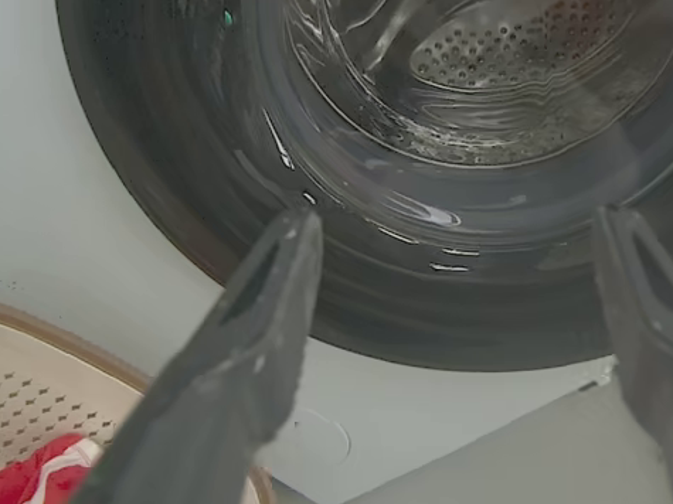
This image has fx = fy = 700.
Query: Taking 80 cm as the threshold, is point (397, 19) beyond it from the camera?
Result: Nope.
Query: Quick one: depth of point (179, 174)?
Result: 48.3 cm.
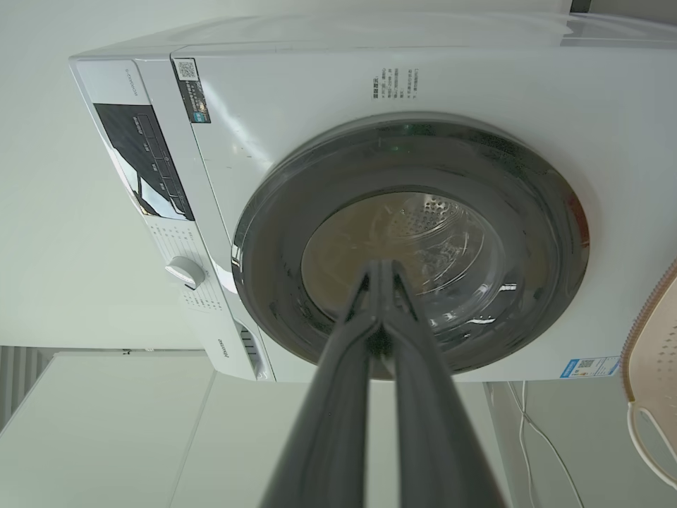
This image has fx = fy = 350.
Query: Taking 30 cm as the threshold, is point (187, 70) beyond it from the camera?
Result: Yep.
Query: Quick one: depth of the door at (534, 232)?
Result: 42.1 cm.
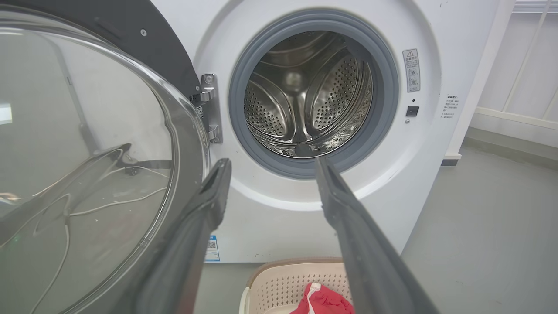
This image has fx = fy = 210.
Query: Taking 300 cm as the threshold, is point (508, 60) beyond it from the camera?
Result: Nope.
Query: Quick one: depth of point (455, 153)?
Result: 113.3 cm.
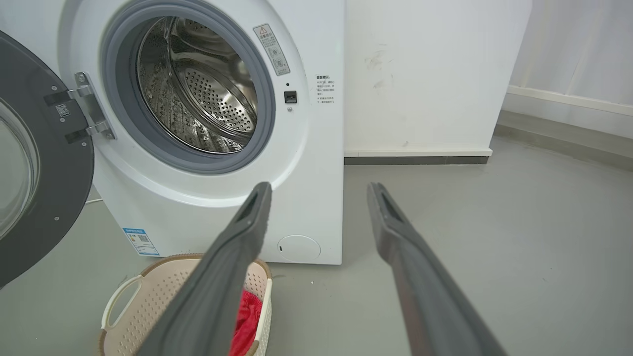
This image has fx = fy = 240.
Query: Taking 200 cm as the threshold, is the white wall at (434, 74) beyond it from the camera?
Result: Nope.
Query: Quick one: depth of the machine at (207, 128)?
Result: 85.7 cm.
